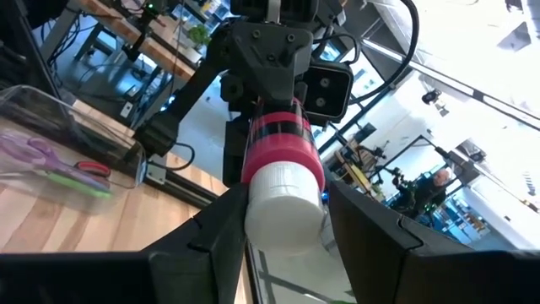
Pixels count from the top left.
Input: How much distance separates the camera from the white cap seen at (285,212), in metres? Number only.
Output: 0.089
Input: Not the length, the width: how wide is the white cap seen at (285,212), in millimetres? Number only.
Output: 25
